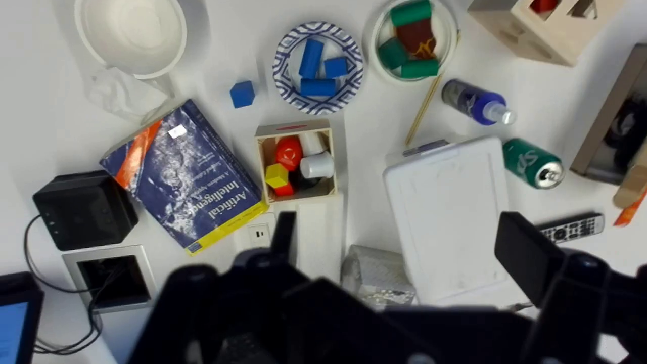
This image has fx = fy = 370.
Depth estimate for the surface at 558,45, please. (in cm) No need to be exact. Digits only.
56
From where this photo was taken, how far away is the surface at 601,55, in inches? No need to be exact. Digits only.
28
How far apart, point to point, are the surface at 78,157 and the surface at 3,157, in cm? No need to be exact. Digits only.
13
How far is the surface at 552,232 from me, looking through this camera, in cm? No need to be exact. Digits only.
86
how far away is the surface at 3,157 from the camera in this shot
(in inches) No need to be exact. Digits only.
26
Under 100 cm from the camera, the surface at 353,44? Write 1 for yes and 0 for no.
1
